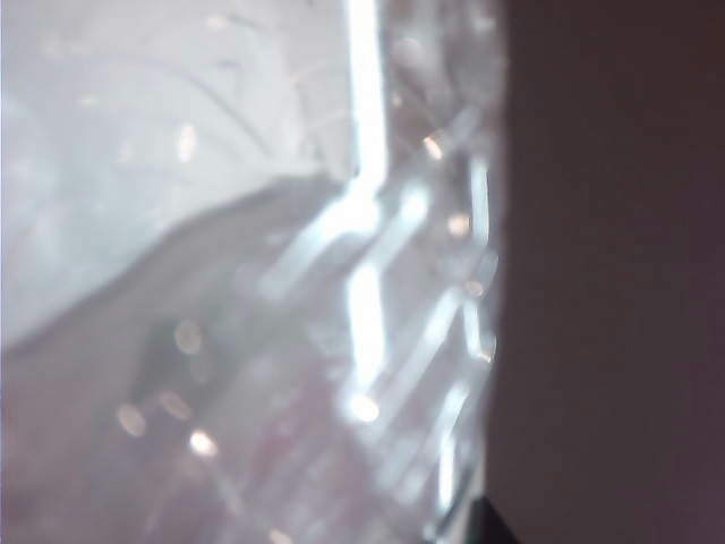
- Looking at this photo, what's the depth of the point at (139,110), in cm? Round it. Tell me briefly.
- From where the picture was taken, the point at (139,110) is about 35 cm away.
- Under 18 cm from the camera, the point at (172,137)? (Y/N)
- N.
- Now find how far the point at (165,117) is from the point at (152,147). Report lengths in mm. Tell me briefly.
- The distance separating the point at (152,147) and the point at (165,117) is roughly 24 mm.
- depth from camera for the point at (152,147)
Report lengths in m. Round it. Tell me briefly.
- The point at (152,147) is at a depth of 0.36 m.
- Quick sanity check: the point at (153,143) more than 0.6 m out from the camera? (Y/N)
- N.
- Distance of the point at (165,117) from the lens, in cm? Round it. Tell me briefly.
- In this image, the depth of the point at (165,117) is roughly 36 cm.
